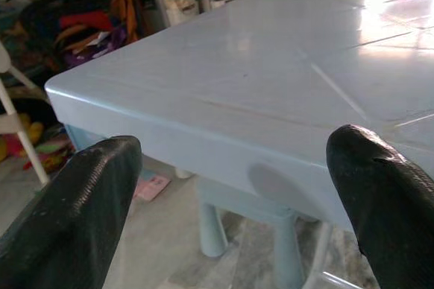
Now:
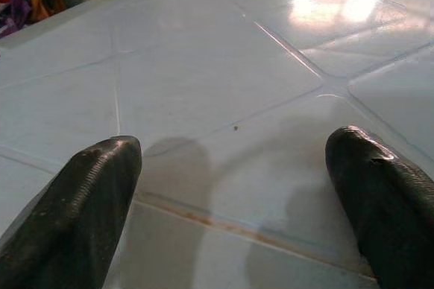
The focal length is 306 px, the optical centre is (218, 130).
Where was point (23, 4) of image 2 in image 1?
[121, 33]
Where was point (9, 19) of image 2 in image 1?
[109, 44]
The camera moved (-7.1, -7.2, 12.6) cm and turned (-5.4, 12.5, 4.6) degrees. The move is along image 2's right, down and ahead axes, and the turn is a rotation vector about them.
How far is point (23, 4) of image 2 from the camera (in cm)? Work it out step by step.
Match in image 1: (121, 33)
Lens distortion: small
Corrected for the turn = (121, 33) rotated by (5.4, -12.5, -4.6) degrees = (25, 0)
Disparity in y = 0 − 4 = -4 px, too small to triangulate
Estimated depth ≈ 99.4 cm
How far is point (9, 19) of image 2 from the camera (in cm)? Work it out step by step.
Match in image 1: (109, 44)
Lens distortion: small
Corrected for the turn = (109, 44) rotated by (5.4, -12.5, -4.6) degrees = (11, 13)
Disparity in y = 13 − 19 = -6 px, too small to triangulate
Estimated depth ≈ 99.2 cm
